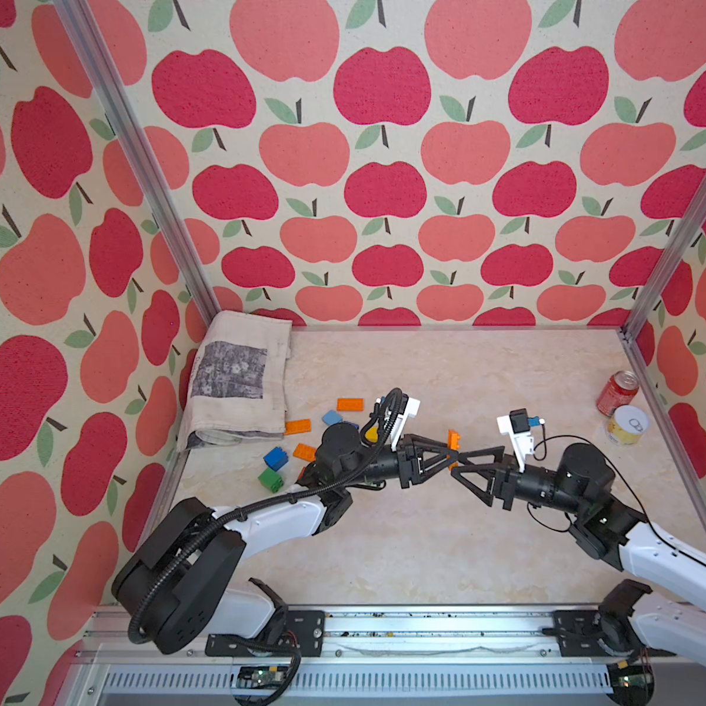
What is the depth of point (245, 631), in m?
0.608
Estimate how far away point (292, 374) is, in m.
1.145
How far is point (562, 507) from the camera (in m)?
0.650
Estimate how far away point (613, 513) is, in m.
0.616
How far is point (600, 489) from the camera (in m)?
0.572
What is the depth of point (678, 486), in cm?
93.5
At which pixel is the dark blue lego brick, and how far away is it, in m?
(275, 458), 0.952 m
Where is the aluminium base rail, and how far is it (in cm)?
(370, 655), 72.9 cm
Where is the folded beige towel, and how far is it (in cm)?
(235, 392), 101.9 cm
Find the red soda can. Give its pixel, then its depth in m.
(619, 390), 0.968 m
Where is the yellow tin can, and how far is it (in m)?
(627, 423), 0.961 m
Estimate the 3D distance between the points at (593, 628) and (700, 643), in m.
0.239
